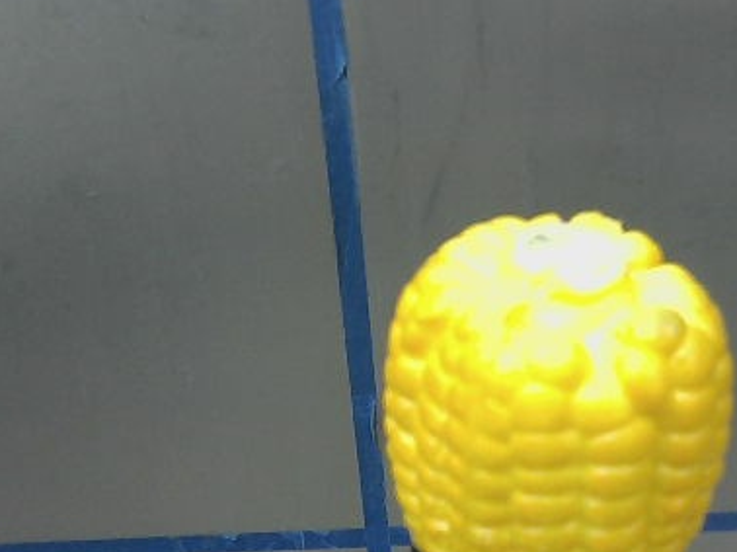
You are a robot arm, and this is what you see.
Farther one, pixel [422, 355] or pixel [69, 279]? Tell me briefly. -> Comparing how far pixel [422, 355] and pixel [69, 279] are from the camera, the farther is pixel [69, 279].
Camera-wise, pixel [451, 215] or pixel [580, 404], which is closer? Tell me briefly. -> Comparing pixel [451, 215] with pixel [580, 404], the nearer to the camera is pixel [580, 404].
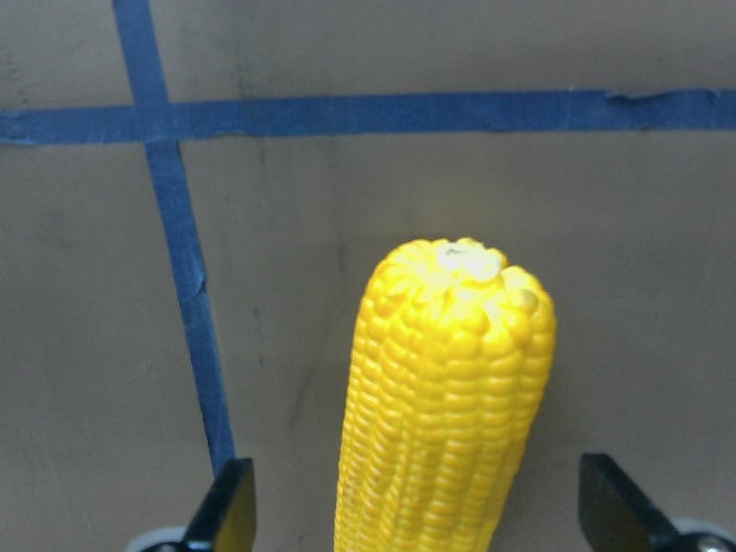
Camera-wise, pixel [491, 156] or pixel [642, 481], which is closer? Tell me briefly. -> Comparing pixel [491, 156] with pixel [642, 481], the nearer to the camera is pixel [491, 156].
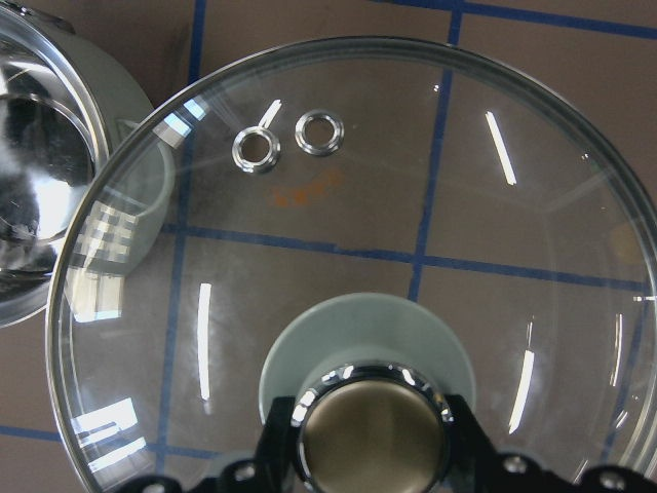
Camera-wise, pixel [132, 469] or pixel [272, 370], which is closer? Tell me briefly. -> Comparing pixel [132, 469] with pixel [272, 370], the nearer to the camera is pixel [272, 370].
